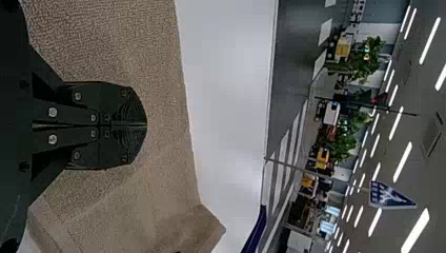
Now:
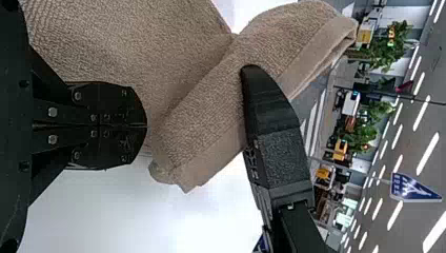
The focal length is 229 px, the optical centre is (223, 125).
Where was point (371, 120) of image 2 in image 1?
[351, 130]
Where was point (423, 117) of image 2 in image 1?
[397, 127]
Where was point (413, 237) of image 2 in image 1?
[392, 243]
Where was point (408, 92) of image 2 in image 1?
[383, 103]
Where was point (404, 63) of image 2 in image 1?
[379, 76]
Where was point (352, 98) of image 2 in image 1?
[333, 108]
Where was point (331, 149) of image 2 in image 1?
[314, 157]
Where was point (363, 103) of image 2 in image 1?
[343, 113]
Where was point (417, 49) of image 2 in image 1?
[390, 62]
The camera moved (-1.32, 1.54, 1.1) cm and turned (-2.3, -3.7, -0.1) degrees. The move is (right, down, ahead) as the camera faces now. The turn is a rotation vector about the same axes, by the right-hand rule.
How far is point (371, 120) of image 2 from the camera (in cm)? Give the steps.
Match in image 1: (351, 130)
Lens distortion: small
Without the rotation = (351, 130) rotated by (2.3, 3.7, 0.1) degrees = (371, 121)
Disparity in y = 121 - 120 = 1 px, too small to triangulate
Depth by eye ≈ 965.5 cm
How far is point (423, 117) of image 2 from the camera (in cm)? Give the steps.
Match in image 1: (397, 127)
Lens distortion: small
Without the rotation = (397, 127) rotated by (2.3, 3.7, 0.1) degrees = (422, 118)
Disparity in x = 422 - 423 = -1 px, too small to triangulate
Depth by eye ≈ 631.8 cm
